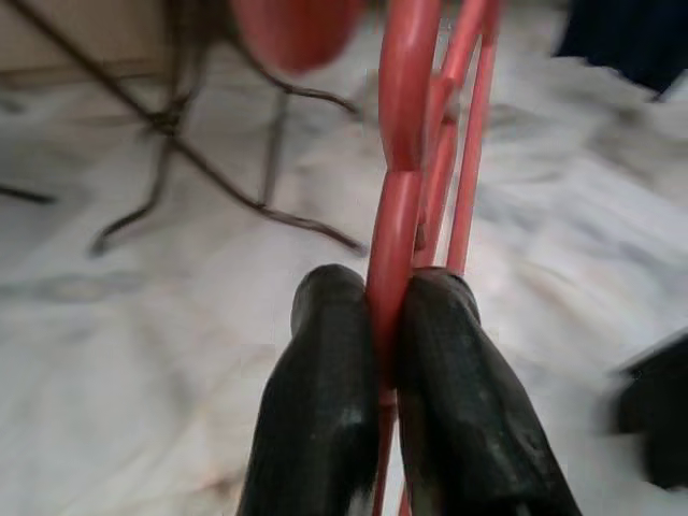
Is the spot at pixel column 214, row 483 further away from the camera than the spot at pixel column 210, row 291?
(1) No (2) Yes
(1)
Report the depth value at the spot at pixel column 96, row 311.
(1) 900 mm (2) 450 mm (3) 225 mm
(1)
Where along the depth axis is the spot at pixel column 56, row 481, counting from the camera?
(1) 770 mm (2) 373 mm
(1)
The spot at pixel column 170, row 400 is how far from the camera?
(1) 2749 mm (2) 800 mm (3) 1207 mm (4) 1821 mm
(2)
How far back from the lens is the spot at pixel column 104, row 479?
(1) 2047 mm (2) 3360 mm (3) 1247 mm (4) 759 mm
(4)
